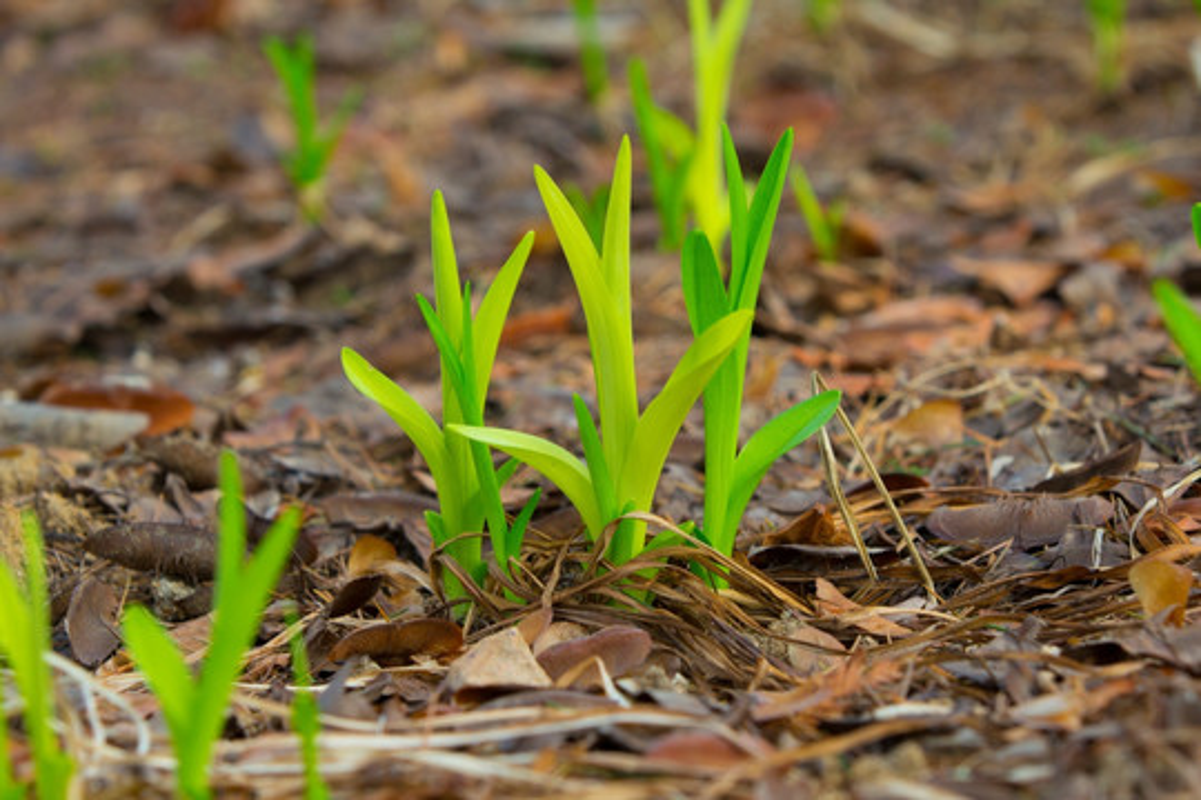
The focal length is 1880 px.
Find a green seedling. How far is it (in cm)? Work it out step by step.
Pixel: (730, 374)
Endpoints: (721, 583), (726, 130)
Apparent span = sqrt((726 - 721)^2 + (583 - 130)^2) = 453 px
True span: about 11.6 cm
Depth = focal length * true span / apparent span = 1880 * 11.6 / 453 = 48.1 cm
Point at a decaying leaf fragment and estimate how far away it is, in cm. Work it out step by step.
Pixel: (1017, 521)
Endpoints: (928, 527), (1113, 512)
Apparent span = sqrt((1113 - 928)^2 + (527 - 512)^2) = 186 px
True span: about 5.2 cm
Depth = focal length * true span / apparent span = 1880 * 5.2 / 186 = 52.6 cm
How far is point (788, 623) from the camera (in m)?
0.493
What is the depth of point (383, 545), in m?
0.564
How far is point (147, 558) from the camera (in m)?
0.548
